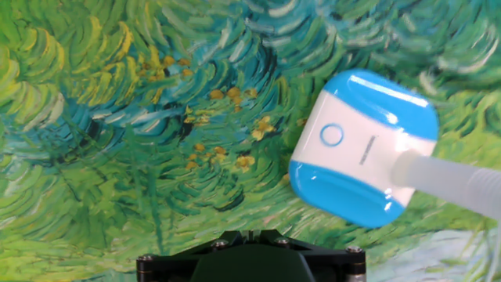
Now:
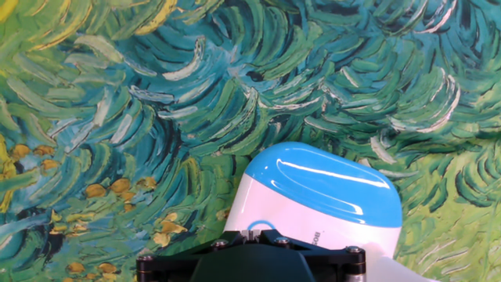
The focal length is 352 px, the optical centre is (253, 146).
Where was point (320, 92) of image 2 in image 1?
[385, 32]
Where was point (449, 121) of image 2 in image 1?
[485, 64]
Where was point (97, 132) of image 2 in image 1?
[220, 52]
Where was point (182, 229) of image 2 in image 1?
[272, 128]
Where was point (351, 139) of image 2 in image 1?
[404, 72]
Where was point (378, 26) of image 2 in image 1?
out of view
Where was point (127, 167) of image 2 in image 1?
[239, 79]
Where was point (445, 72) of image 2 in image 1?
[487, 23]
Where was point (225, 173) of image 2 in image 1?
[306, 91]
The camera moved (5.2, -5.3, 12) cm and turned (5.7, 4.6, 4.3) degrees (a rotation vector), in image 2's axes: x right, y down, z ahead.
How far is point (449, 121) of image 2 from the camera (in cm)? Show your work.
In image 1: (485, 64)
Lens distortion: small
With the camera's turn undone = (485, 64) rotated by (-5.7, -4.6, -4.3) degrees = (437, 88)
Disparity in y = 88 - 121 = -33 px
Pixels from centre = 88 - 146 = -58 px
Depth = (focal length * move down - pixels from centre * move ahead) / disparity = (352 * (-5.3) - (-58) * 12) / (-33) = (-1865.6 - (-696)) / (-33) = -1169.6 / (-33) = 35.4 cm
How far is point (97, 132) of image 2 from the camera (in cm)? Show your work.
In image 1: (220, 52)
Lens distortion: small
With the camera's turn undone = (220, 52) rotated by (-5.7, -4.6, -4.3) degrees = (187, 92)
Disparity in x = 187 - 97 = 90 px
Pixels from centre = 187 - 253 = -66 px
Depth = (focal length * move right - pixels from centre * move ahead) / disparity = (352 * 5.2 - (-66) * 12) / 90 = (1830.4 - (-792)) / 90 = 2622.4 / 90 = 29.1 cm
